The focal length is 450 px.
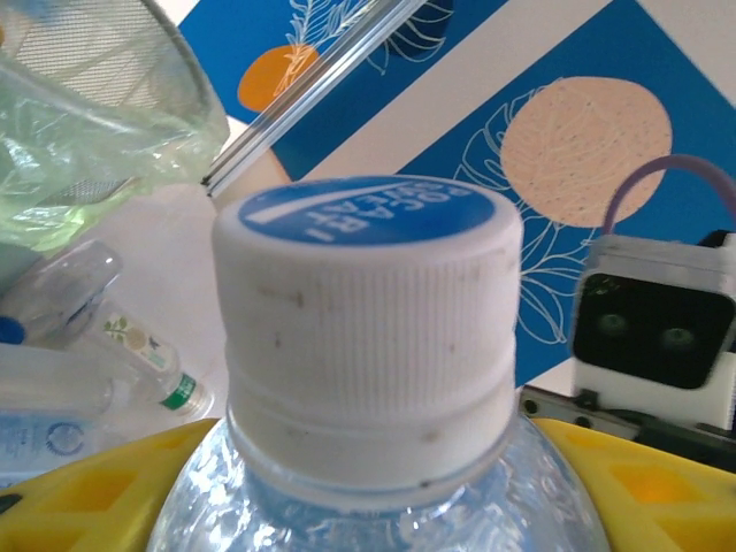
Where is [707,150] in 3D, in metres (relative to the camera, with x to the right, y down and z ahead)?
(0.474, -0.175, 0.625)

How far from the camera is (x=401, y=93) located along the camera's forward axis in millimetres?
799

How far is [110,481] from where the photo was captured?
0.071 meters

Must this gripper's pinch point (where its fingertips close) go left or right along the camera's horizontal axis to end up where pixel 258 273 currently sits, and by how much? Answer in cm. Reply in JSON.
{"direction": "left", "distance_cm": 1.9}

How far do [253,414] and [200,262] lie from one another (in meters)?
0.680

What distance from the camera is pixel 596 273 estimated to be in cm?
14.5

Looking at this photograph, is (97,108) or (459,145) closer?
(97,108)

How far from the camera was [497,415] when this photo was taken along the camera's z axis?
7.8cm

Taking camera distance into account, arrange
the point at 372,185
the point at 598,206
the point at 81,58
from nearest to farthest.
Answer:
1. the point at 372,185
2. the point at 81,58
3. the point at 598,206

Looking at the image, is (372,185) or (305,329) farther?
(372,185)

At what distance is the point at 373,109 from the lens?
0.820 meters

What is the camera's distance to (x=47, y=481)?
2.67 inches

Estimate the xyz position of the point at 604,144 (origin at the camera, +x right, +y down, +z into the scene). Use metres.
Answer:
(0.355, -0.197, 0.676)

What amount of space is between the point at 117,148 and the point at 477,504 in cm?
24.3

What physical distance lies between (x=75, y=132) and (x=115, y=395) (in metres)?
0.283

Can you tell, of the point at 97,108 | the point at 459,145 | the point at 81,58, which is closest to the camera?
the point at 97,108

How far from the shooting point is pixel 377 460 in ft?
0.228

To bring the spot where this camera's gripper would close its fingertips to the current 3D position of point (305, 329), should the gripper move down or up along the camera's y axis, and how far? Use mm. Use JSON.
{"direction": "up", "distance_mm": 27}

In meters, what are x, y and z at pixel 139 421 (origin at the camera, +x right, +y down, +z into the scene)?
(-0.236, 0.151, 0.462)

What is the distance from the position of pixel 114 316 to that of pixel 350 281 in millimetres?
446

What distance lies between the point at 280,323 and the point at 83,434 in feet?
1.243

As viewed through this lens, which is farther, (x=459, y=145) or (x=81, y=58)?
(x=459, y=145)

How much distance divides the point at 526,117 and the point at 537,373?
40.4 centimetres

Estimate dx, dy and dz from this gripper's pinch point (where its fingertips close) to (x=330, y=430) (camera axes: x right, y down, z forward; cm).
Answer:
(-0.7, -1.1, -2.4)

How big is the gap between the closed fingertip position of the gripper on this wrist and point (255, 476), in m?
0.027

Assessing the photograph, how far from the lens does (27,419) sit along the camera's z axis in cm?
33.3

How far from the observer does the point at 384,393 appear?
68 mm
